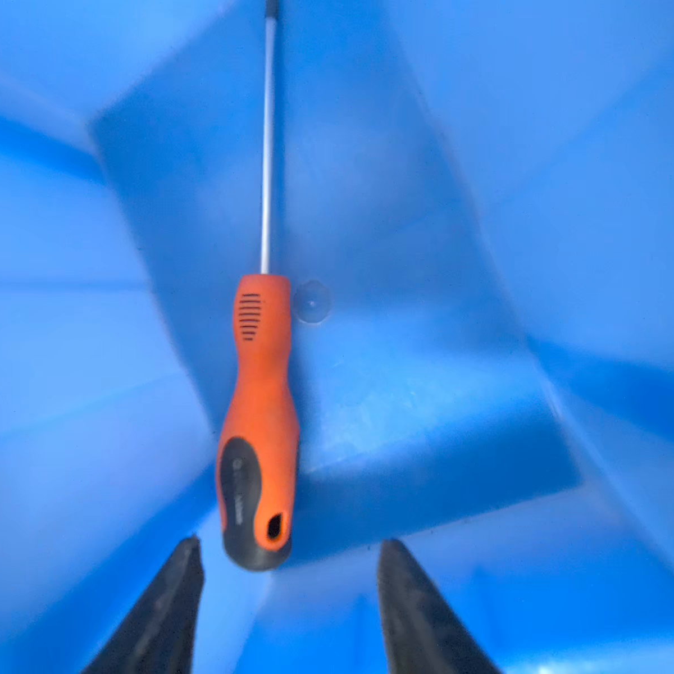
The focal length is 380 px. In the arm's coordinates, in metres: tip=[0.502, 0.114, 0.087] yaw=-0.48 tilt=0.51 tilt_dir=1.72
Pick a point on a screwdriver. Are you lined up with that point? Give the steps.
Screwdriver: pixel (260, 408)
Going straight down, the gripper lands at: (328, 462)
Error right in the image ≈ -0.019 m
Error up in the image ≈ 0.025 m
Image right, in the arm's axes = (cos(yaw), sin(yaw)) = (cos(-0.48), sin(-0.48)) = (0.887, -0.462)
Image up, in the arm's axes = (-sin(yaw), cos(yaw)) = (0.462, 0.887)
Move = error right · image right + error up · image up = -0.019 · (0.887, -0.462) + 0.025 · (0.462, 0.887) = (-0.005, 0.031) m
Target = tip + move = (0.502, 0.114) + (-0.005, 0.031) = (0.497, 0.145) m
Length of the move = √((-0.005)² + 0.031²) = 0.031 m
Lined up (within 0.02 m)? 0.031 ≥ 0.02, so no
